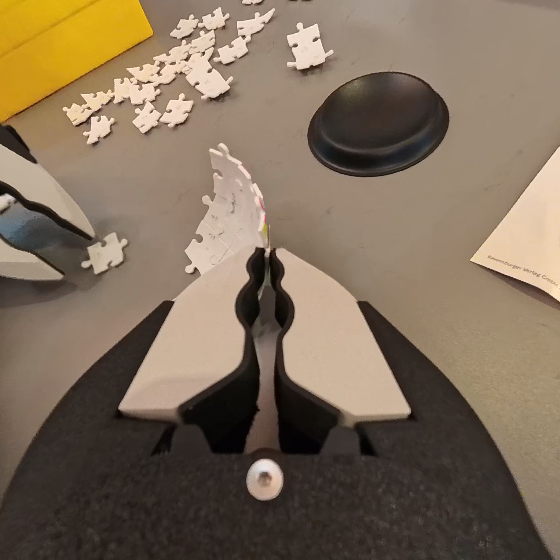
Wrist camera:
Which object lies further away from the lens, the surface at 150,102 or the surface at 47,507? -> the surface at 150,102
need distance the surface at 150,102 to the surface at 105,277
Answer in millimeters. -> 192mm
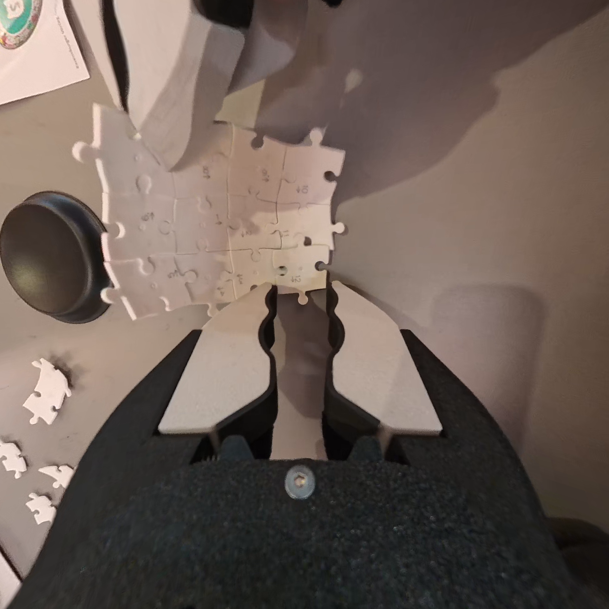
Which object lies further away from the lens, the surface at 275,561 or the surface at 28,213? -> the surface at 28,213
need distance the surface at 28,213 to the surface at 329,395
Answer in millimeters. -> 221mm
